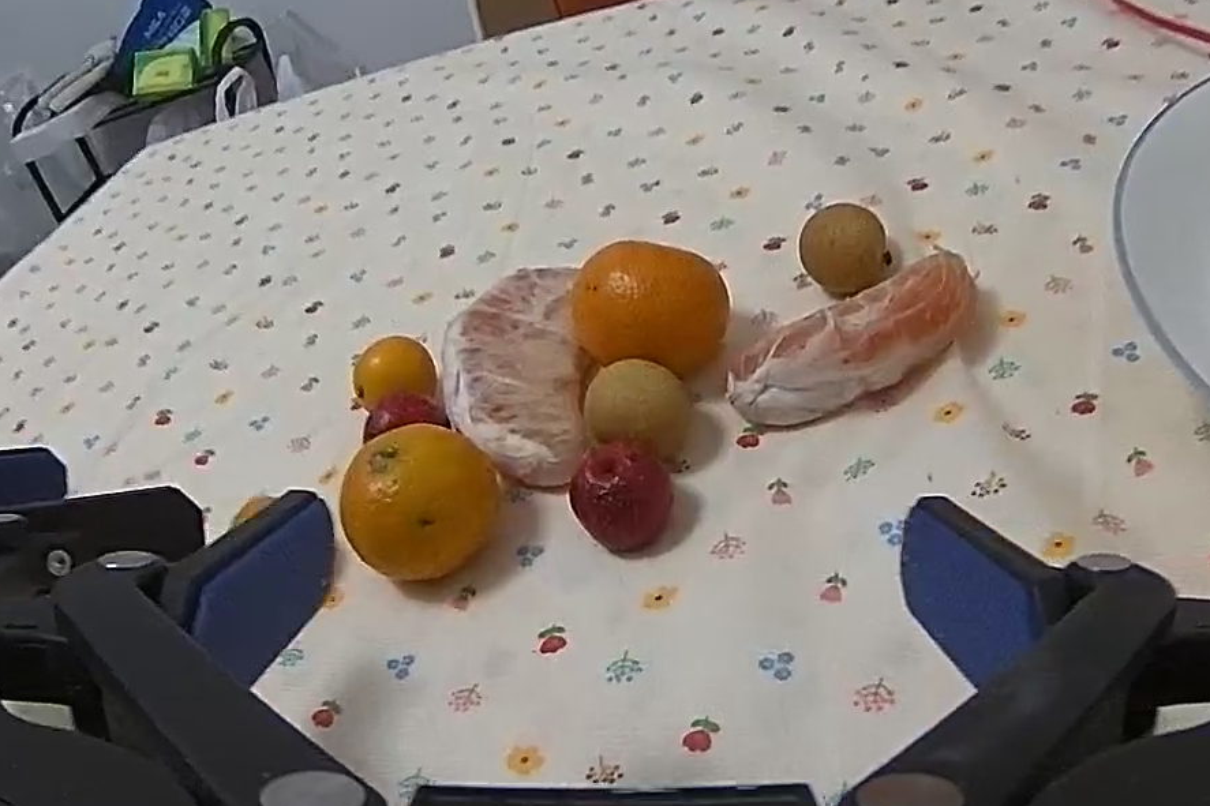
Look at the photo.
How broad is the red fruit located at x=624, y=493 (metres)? 0.025 m
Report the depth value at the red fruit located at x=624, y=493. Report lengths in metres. 0.233 m
